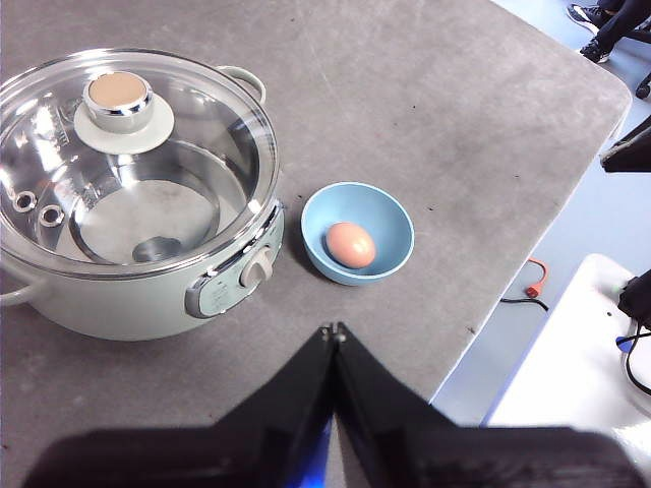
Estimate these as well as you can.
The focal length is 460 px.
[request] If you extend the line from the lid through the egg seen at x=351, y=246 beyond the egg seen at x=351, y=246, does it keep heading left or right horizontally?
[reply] right
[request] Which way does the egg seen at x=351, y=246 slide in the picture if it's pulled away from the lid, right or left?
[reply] right
